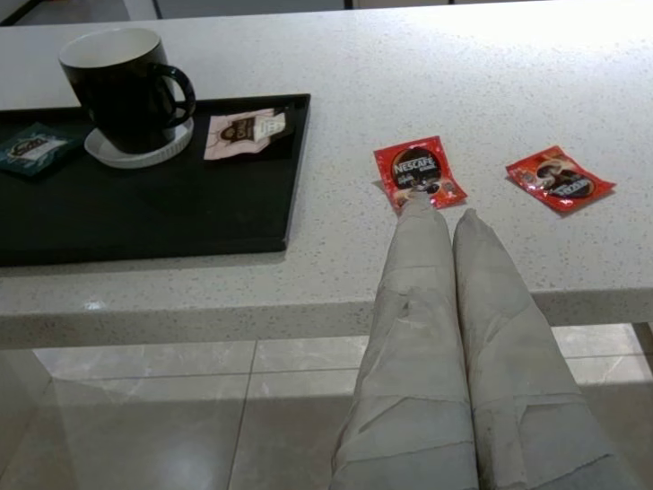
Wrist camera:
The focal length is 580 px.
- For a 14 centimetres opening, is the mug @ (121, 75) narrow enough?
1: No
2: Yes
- 2
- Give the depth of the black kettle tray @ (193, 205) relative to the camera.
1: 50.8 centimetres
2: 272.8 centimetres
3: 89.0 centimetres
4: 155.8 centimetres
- 1
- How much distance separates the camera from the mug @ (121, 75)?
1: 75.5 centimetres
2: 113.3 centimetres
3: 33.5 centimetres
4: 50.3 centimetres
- 4
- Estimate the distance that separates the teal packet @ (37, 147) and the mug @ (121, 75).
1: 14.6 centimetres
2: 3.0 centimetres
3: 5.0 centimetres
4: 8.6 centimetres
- 1
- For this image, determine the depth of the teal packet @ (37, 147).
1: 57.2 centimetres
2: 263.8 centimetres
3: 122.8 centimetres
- 1
